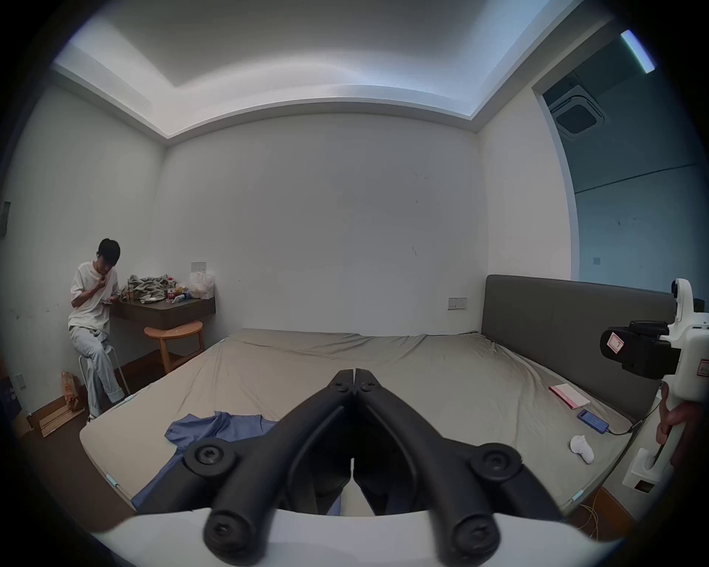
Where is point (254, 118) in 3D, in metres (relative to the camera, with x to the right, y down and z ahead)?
(-0.920, -1.517, 1.386)

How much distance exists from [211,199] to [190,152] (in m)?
0.742

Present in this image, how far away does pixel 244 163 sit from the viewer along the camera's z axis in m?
1.455

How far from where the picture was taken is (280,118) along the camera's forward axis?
4.693 ft

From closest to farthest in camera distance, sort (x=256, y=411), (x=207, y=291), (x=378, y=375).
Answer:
(x=256, y=411) → (x=378, y=375) → (x=207, y=291)

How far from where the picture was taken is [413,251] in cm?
152.9

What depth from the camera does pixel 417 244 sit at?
5.007 feet

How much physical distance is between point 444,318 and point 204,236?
7.001 ft

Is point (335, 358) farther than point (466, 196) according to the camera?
No

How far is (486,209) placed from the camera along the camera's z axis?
4.977 ft

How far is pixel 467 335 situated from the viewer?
60.21 inches

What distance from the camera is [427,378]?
35.67 inches

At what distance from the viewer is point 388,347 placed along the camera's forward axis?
4.353 feet

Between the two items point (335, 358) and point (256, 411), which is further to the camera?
point (335, 358)

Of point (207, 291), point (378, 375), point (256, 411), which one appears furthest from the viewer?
point (207, 291)

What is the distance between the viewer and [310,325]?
1556 mm

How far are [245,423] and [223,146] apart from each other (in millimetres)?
2154

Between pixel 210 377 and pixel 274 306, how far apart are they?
82.3 centimetres

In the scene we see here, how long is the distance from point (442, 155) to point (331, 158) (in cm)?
93.8

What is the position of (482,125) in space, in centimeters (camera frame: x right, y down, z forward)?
(117.0, -145.2, 132.3)

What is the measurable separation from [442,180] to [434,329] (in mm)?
1213

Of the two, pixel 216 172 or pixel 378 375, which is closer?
pixel 378 375

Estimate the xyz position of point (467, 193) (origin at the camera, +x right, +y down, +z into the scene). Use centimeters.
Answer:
(94.9, -76.6, 150.4)
